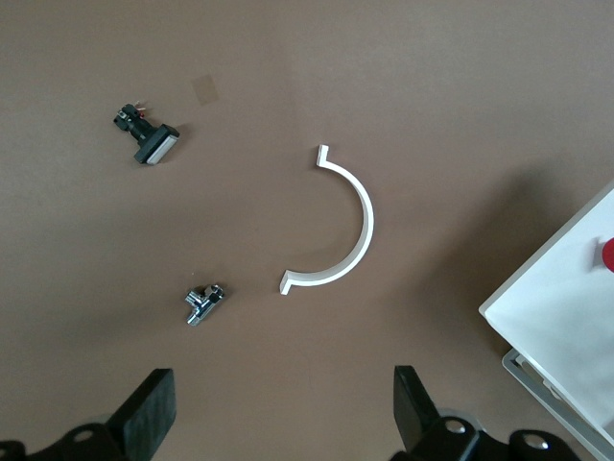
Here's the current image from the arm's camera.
The arm's lateral step to align the jaws with the silver fitting at [201, 298] is 4.9 inches to the left.
Measured at the fingertips, my distance to the white curved strip at [303, 279] is 12.4 inches.
The fingertips would draw level with the silver fitting at [201, 298] after a forward move of 11.7 inches.
